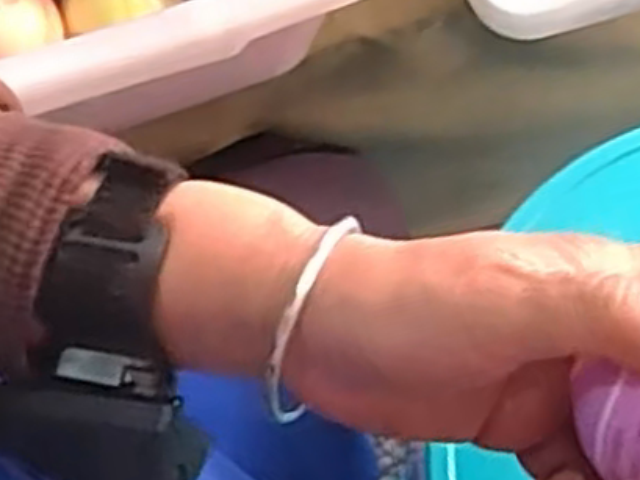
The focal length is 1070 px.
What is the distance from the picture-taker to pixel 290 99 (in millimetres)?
718

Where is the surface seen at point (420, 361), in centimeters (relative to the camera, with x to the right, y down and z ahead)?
(2.6, 3.2, 28.7)

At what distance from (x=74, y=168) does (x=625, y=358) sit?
0.528 feet

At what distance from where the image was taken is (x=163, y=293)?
1.018 ft

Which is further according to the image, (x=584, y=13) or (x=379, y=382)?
(x=584, y=13)

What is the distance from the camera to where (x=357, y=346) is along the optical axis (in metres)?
0.291

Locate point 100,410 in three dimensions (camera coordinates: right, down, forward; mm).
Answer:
(-64, 49, 320)

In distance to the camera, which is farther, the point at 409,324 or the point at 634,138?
the point at 634,138

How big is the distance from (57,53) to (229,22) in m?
0.076

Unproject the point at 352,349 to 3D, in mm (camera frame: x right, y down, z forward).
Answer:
(9, 29, 293)

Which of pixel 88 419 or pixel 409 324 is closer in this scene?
pixel 409 324

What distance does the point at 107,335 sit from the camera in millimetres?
326

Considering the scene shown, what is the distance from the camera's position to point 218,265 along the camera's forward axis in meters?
0.306

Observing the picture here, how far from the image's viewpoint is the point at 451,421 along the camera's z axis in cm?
32.1

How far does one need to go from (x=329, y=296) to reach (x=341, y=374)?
0.96 inches

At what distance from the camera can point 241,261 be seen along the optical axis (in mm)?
305

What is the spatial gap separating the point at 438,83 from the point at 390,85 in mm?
38

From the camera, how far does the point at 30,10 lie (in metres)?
0.493

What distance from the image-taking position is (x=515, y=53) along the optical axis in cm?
74.3

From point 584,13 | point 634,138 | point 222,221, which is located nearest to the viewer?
point 222,221

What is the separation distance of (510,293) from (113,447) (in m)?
0.122

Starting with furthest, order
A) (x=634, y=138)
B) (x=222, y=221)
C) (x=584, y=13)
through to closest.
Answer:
1. (x=584, y=13)
2. (x=634, y=138)
3. (x=222, y=221)
